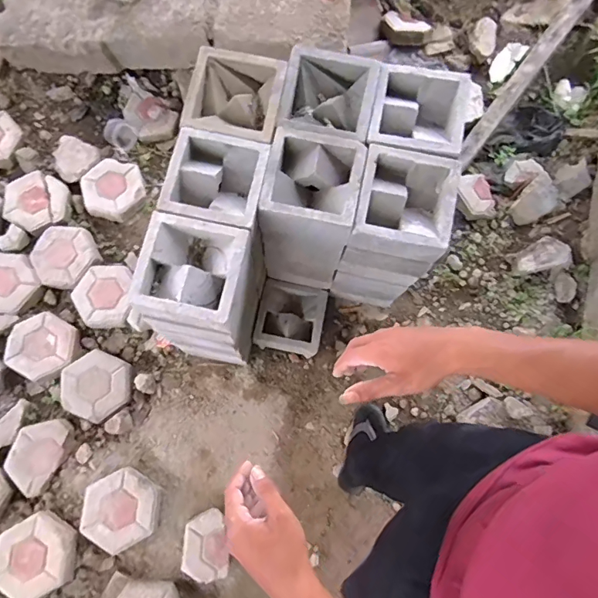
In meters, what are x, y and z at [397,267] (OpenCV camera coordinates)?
(0.235, -0.073, 1.077)

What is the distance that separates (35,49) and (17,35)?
3.50 inches

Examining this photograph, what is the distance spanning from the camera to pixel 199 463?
1321 millimetres

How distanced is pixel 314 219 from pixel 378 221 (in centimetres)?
14.9

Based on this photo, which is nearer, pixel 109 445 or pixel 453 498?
pixel 453 498

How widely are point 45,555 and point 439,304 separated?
1.375 metres

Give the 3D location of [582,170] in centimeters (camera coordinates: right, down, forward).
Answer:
(94.3, -42.5, 152.0)

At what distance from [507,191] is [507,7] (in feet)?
2.471

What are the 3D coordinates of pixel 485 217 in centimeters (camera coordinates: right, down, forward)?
(64.3, -27.8, 156.4)

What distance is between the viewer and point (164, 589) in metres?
1.183

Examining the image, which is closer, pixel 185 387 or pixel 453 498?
pixel 453 498

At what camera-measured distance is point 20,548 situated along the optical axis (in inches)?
45.40

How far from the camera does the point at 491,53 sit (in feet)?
5.736

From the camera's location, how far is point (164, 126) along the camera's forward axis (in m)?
1.605

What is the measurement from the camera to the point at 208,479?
1.311 meters

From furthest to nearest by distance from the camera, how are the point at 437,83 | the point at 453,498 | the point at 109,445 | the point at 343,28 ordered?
the point at 343,28, the point at 109,445, the point at 437,83, the point at 453,498

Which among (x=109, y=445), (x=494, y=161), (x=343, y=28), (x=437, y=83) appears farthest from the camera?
(x=494, y=161)

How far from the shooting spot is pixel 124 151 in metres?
1.598

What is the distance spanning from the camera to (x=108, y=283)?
56.09 inches

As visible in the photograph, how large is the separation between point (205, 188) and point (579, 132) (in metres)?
1.380

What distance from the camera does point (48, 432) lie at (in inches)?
50.45

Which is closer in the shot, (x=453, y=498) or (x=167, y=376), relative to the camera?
(x=453, y=498)

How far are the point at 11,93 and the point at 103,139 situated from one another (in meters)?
0.388
